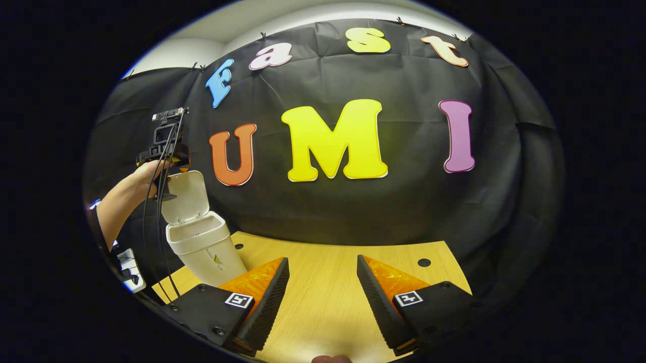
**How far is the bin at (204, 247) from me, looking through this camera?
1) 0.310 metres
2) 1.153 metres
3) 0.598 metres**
1

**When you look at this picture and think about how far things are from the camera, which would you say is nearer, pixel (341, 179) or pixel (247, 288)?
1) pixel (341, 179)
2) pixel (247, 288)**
2

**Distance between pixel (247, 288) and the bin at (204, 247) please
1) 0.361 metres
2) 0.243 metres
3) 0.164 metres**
1

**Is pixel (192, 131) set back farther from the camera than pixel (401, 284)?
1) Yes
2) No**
1

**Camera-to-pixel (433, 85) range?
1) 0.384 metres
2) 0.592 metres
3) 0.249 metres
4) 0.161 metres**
1

